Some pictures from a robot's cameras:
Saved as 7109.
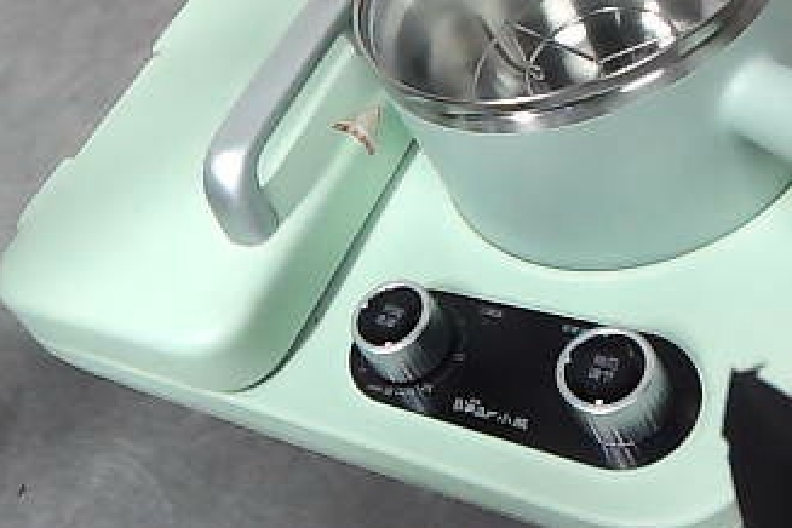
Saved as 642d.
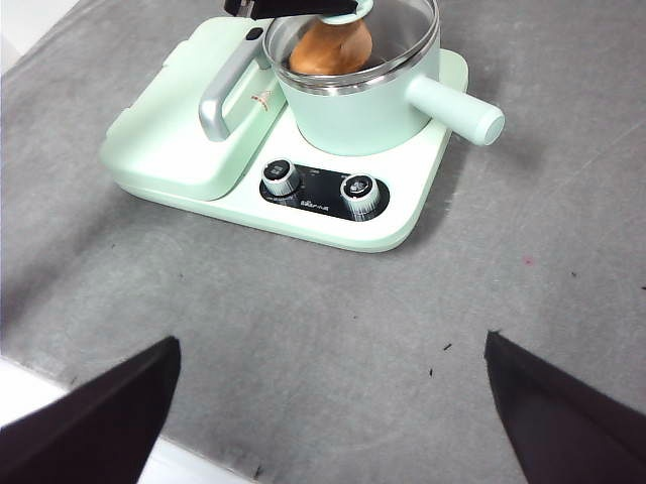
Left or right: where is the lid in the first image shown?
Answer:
Right
